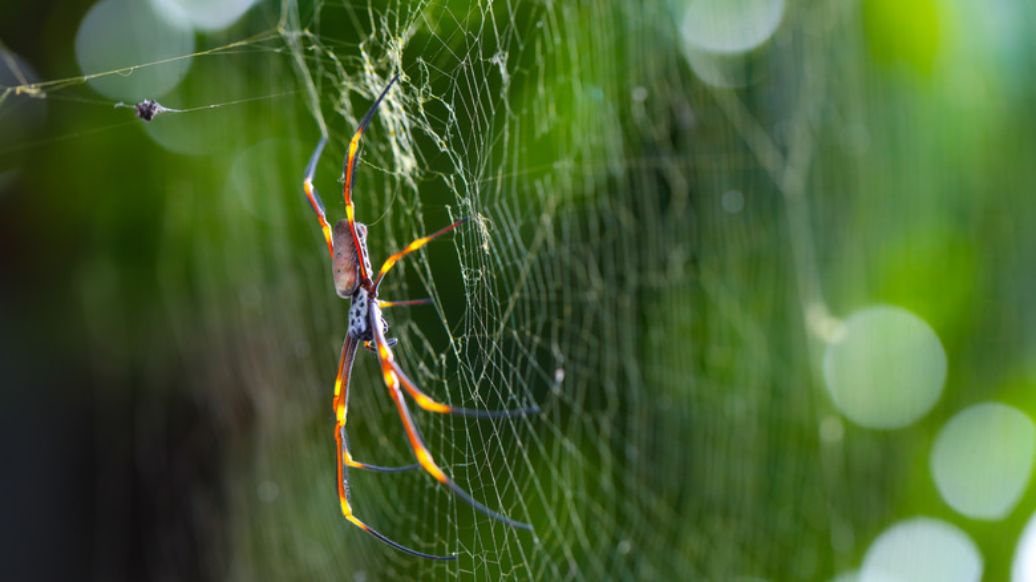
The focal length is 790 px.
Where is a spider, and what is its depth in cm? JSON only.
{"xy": [375, 342], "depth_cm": 19.2}
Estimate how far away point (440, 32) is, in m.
0.207
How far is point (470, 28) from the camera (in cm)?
20.2
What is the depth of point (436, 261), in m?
0.285
